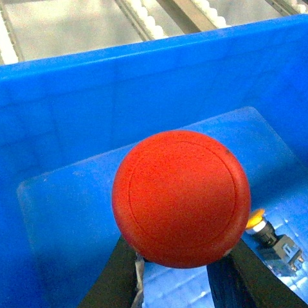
1. Jaw opening for the red button seen at (181, 197)?
3.6 centimetres
